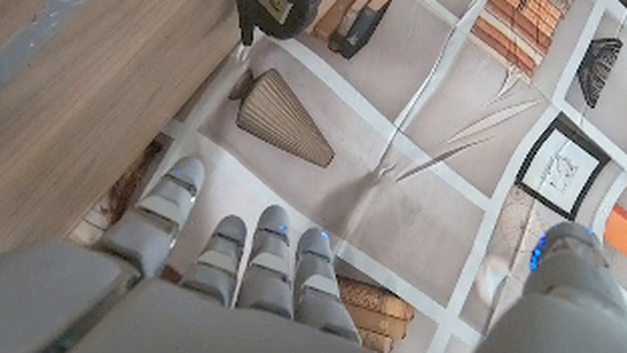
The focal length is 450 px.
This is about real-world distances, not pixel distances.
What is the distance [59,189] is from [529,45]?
58.8cm

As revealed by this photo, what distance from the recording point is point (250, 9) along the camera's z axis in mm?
357

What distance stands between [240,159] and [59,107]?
0.229m

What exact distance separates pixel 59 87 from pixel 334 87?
0.328m

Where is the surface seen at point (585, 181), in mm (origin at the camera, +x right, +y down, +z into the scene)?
(368, 8, 606)

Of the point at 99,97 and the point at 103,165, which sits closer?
the point at 99,97

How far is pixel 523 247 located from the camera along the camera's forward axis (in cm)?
55.2

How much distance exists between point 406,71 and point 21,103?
43.2cm

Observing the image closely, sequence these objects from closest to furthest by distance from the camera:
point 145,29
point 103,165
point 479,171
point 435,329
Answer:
1. point 145,29
2. point 103,165
3. point 435,329
4. point 479,171

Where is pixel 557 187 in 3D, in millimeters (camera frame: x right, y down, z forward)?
(326, 15, 597)

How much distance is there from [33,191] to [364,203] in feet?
1.099

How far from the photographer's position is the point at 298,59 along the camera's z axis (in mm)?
526

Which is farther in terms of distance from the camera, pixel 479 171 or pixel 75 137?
pixel 479 171

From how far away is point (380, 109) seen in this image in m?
0.551

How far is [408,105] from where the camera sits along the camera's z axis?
562mm

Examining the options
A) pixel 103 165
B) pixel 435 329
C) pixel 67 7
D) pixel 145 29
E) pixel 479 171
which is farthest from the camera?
pixel 479 171

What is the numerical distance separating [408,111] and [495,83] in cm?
12.8

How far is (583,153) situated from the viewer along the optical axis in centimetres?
61.0

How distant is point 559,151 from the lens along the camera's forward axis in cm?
60.3

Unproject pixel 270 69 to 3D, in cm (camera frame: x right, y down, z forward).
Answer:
(-4.9, -11.1, 51.2)

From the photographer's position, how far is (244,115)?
1.609ft

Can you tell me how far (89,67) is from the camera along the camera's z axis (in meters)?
0.272

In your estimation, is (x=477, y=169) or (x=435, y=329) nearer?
(x=435, y=329)
